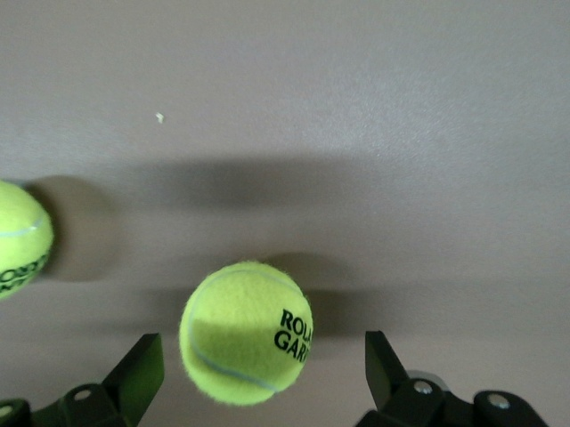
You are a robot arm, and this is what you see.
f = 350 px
Input: The tennis ball at column 246, row 325 — depth?
Output: I'd say 15.6 cm.
Input: Relative to the claw's center line in the wrist camera, how far up or down is the tennis ball at column 246, row 325?
Output: Estimate: 1.0 cm up.
Input: How far does the tennis ball at column 246, row 325 sit to either side of the jaws?
Output: 0.8 cm left.
